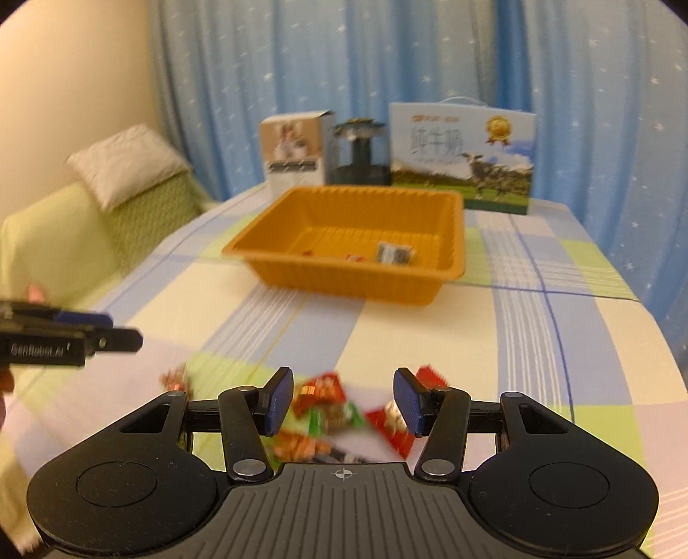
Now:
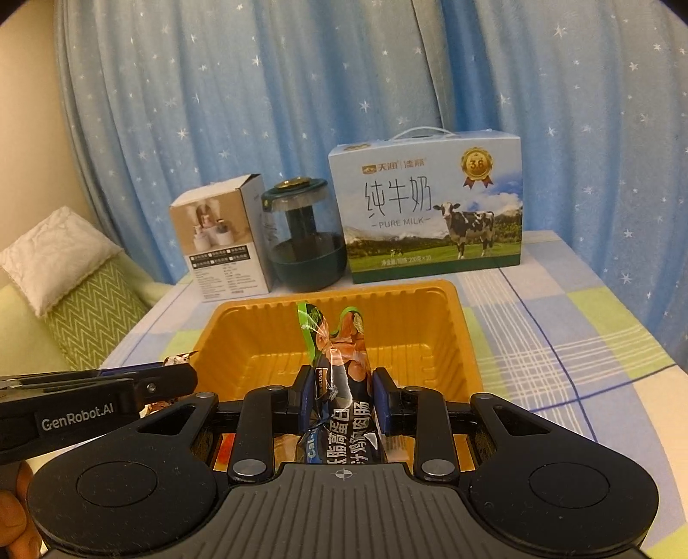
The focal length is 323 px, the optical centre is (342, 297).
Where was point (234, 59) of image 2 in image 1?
[323, 23]
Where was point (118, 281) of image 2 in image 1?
[183, 193]
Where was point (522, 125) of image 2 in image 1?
[550, 114]
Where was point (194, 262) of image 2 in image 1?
[270, 167]
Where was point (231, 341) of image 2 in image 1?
[295, 212]
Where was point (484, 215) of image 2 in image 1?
[500, 168]
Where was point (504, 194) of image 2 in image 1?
[518, 155]
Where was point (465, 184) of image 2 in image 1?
[488, 141]
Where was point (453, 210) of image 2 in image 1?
[476, 159]
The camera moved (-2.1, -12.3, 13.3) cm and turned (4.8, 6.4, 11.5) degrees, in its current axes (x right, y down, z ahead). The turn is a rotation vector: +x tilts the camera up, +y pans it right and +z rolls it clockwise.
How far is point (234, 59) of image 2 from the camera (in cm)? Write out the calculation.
Same point in image 1: (323, 23)
Lens distortion: too large to triangulate
Depth by eye ≈ 61.7 cm
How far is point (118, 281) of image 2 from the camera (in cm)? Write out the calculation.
Same point in image 1: (183, 193)
Lens distortion: too large to triangulate
Depth by eye ≈ 100.9 cm
